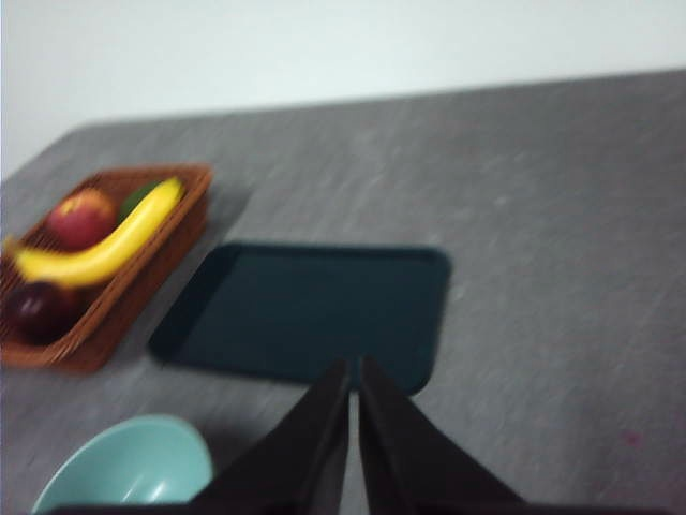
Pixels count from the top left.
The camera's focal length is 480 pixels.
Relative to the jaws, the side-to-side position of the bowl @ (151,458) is 14.3 centimetres to the left.
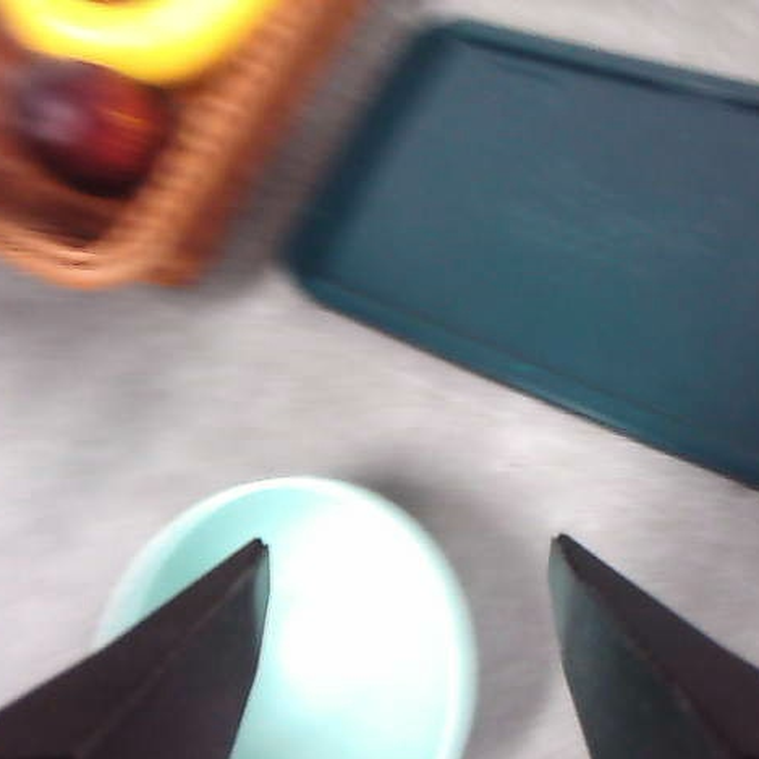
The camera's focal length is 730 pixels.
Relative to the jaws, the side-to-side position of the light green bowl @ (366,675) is 1.5 centimetres to the left.
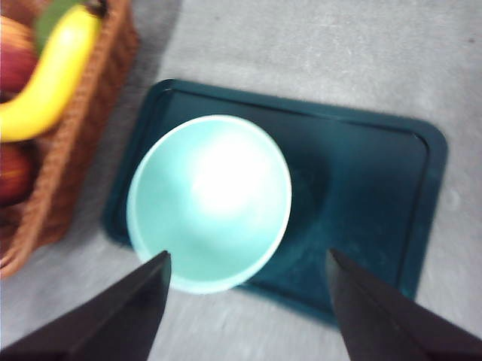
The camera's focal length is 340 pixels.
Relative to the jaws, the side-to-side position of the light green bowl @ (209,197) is 3.3 centimetres to the left.
